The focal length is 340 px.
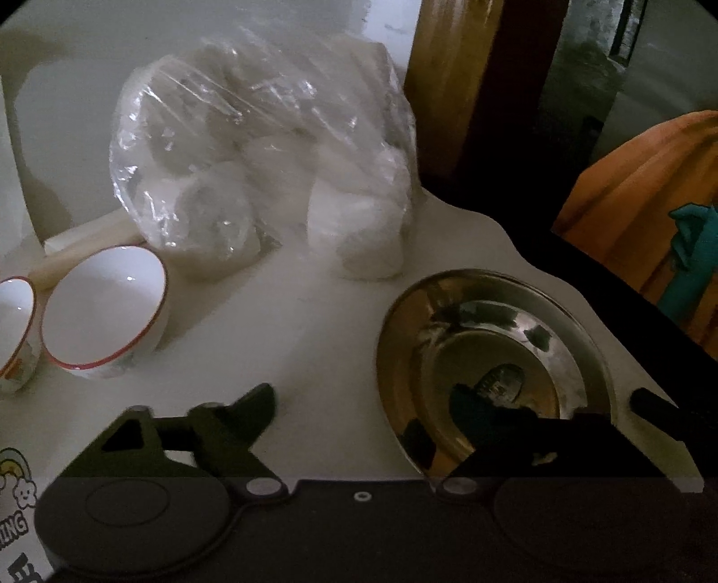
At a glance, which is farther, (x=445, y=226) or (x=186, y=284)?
(x=445, y=226)

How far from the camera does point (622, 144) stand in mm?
325

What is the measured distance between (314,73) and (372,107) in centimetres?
3.7

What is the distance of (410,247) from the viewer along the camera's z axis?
0.828ft

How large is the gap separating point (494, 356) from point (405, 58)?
0.934 feet

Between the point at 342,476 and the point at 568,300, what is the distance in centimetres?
22.3

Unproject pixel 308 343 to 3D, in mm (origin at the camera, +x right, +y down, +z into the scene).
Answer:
(-31, 20, 189)

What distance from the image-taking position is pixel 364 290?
0.22 meters

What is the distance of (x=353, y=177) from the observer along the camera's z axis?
171 mm

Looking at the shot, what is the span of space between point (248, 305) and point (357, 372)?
3.10 inches

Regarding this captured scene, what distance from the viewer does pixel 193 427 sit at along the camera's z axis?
0.263 feet

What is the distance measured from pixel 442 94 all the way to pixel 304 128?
0.18m

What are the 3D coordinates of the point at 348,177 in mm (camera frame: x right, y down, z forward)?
(-7, -71, 172)

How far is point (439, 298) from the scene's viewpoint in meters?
0.20

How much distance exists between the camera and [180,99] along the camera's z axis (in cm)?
12.4

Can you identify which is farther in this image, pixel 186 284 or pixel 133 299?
pixel 186 284

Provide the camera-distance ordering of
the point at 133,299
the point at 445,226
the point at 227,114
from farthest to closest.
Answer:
the point at 445,226
the point at 133,299
the point at 227,114

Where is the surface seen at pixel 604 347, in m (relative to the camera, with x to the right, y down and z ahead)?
(0.197, 0.031, 0.221)

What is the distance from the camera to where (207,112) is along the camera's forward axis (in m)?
0.14

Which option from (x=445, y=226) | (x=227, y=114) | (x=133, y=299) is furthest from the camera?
(x=445, y=226)

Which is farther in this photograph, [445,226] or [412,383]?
[445,226]

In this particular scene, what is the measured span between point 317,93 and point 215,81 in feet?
0.18

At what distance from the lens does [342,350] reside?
0.19 m
